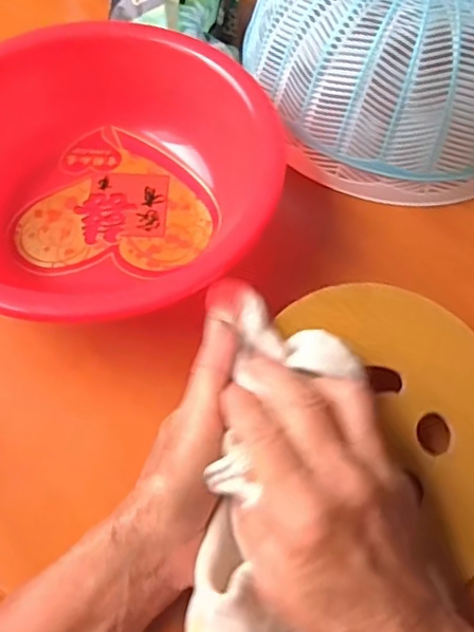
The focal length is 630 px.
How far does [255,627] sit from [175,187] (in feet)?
0.927

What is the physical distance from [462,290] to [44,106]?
307 millimetres

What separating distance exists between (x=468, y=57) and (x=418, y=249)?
0.130 metres

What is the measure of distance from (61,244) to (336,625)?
281 mm

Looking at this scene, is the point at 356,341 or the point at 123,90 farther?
the point at 123,90

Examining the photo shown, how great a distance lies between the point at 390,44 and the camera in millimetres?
380

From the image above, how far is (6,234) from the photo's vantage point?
0.419 meters

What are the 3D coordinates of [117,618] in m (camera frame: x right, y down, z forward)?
(-0.053, 0.134, 0.295)

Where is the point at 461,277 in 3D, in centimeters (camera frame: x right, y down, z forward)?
(15.1, -2.7, 42.7)

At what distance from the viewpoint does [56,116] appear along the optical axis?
422 millimetres

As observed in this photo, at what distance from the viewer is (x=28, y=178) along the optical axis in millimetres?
436

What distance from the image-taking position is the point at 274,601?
0.912 ft

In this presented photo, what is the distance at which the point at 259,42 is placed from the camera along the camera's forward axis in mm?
450

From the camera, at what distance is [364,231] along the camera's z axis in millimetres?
446

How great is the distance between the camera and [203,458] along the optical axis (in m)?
0.297

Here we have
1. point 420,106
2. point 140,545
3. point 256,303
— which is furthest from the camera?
point 420,106

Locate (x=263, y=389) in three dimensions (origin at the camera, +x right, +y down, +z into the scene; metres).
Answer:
(0.013, 0.034, 0.306)

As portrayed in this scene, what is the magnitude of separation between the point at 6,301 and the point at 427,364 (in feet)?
0.764

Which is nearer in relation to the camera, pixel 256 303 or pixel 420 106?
pixel 256 303

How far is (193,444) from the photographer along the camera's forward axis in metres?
0.300

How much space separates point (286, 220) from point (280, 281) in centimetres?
5.1

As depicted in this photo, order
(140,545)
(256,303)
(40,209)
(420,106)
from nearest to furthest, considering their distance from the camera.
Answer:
(140,545), (256,303), (420,106), (40,209)

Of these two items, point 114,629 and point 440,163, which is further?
point 440,163
